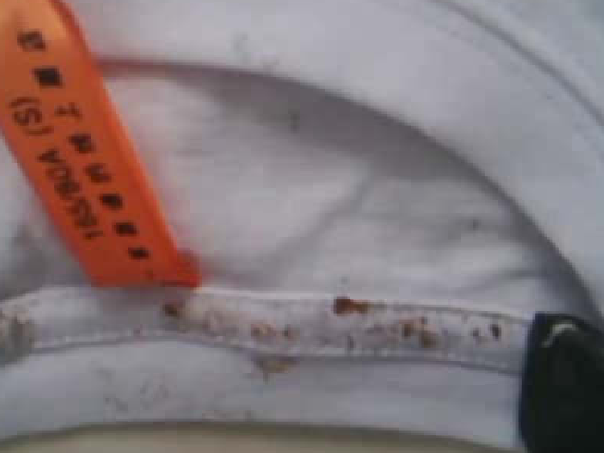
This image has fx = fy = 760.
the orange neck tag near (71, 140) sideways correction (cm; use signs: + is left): +2.0
